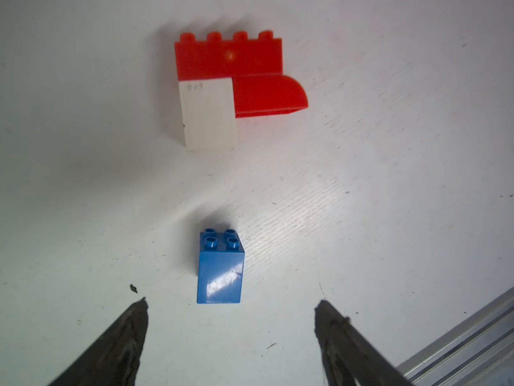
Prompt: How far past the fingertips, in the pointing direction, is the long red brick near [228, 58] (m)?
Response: approx. 0.085m

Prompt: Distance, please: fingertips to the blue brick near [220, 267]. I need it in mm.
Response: approx. 54mm

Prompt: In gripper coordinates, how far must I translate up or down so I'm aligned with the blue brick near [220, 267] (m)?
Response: 0.024m down

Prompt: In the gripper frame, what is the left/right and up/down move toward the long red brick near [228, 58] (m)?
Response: 0.002m left and 0.095m up

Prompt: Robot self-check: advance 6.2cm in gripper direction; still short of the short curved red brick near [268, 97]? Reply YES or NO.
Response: YES

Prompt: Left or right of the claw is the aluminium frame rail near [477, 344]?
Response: right

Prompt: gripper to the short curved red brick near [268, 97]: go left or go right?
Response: right

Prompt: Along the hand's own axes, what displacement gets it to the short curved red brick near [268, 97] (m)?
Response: 0.023m right, 0.076m up and 0.083m forward

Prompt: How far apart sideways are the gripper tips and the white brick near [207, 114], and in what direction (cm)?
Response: 1.5cm left

